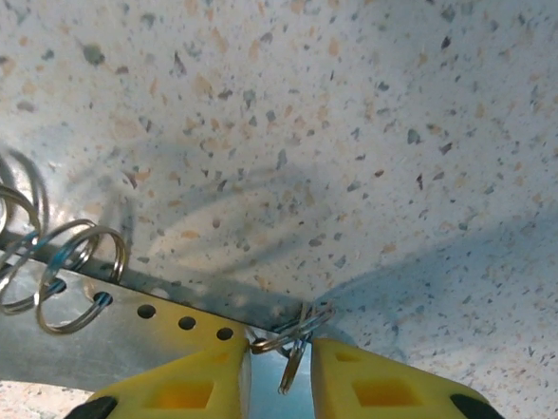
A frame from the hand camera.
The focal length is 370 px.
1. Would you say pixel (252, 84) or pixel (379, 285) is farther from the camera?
Pixel (379, 285)
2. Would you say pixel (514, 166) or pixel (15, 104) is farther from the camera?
Pixel (514, 166)
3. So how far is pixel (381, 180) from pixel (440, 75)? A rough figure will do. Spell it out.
One inch
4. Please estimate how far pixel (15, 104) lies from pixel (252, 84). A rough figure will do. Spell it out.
Two inches
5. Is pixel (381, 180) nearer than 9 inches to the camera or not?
Yes
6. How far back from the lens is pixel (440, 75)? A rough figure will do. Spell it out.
Three inches
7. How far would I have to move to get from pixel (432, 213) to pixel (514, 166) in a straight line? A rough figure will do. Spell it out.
One inch
